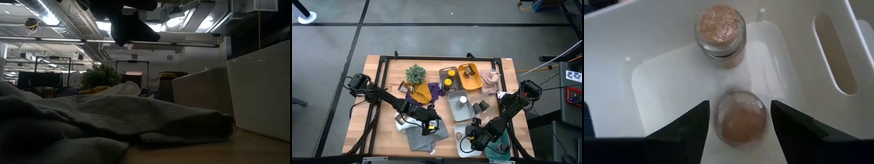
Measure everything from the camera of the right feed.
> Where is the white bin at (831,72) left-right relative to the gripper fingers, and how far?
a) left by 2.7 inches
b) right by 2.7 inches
b)
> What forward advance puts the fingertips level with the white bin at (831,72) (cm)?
1.0 centimetres
